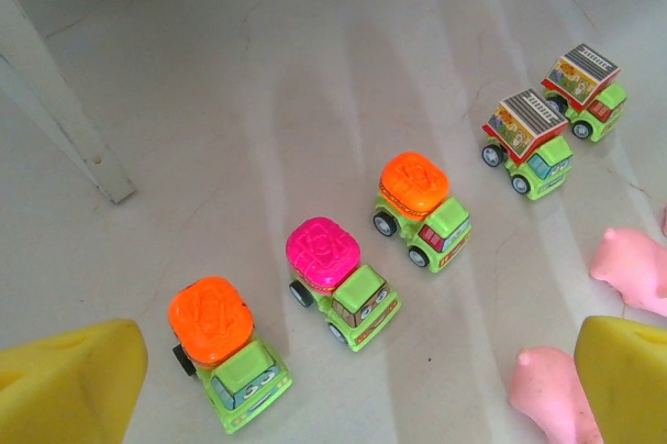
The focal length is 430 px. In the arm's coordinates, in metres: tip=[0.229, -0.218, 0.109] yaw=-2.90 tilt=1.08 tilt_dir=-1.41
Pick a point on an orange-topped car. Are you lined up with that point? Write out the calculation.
Orange-topped car: pixel (415, 207)
Spot straight below the gripper: (329, 409)
Error right in the image ≈ 0.034 m
Error up in the image ≈ 0.076 m
Image right, in the arm's axes = (cos(yaw), sin(yaw)) = (cos(-2.90), sin(-2.90)) = (-0.971, -0.239)
Image up, in the arm's axes = (-sin(yaw), cos(yaw)) = (0.239, -0.971)
Move = error right * image right + error up * image up = 0.034 * (-0.971, -0.239) + 0.076 * (0.239, -0.971) = (-0.015, -0.082) m
New position = tip + move = (0.229, -0.218) + (-0.015, -0.082) = (0.214, -0.300) m
Length of the move = sqrt((-0.015)^2 + (-0.082)^2) = 0.083 m
Lined up (within 0.02 m)? 0.083 >= 0.02, so no
